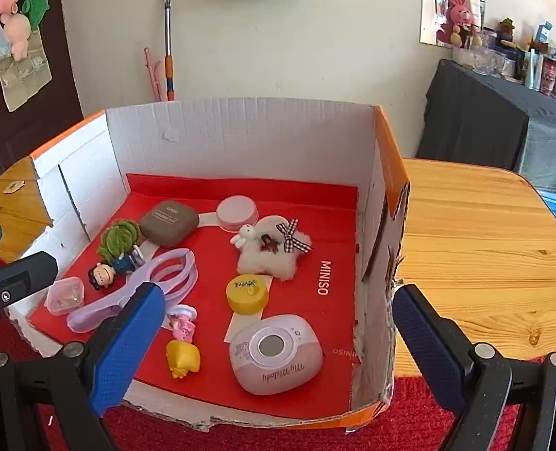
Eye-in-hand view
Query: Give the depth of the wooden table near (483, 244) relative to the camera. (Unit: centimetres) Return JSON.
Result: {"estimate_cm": 25.2}
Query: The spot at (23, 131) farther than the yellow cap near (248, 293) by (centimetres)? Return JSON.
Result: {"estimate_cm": 79.0}
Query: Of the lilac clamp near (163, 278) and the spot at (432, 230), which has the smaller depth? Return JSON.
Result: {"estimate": "lilac clamp near (163, 278)"}
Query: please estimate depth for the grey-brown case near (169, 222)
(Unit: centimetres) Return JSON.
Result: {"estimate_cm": 25.8}
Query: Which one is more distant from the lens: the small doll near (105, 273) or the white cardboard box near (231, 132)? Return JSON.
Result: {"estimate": "white cardboard box"}
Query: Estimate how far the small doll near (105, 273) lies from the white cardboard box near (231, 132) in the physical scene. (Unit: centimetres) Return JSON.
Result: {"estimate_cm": 16.8}
